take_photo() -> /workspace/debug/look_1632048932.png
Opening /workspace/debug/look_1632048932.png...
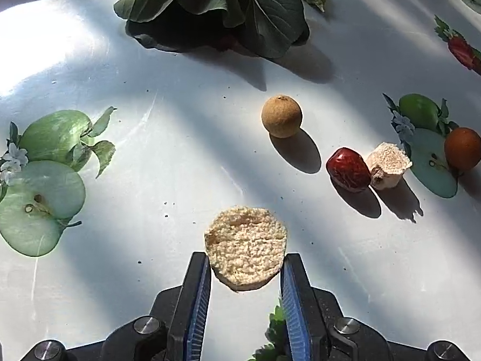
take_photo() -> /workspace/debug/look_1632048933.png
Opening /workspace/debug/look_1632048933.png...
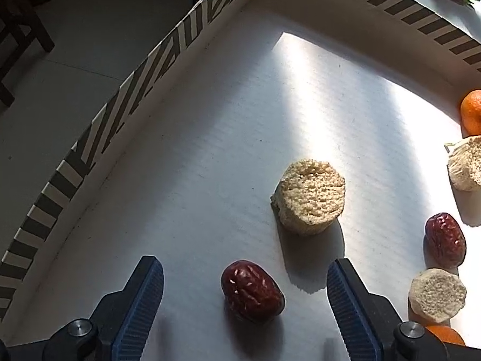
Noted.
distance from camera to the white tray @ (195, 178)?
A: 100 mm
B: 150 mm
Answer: B: 150 mm
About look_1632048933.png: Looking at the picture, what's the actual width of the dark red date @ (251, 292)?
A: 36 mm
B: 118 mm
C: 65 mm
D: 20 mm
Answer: D: 20 mm
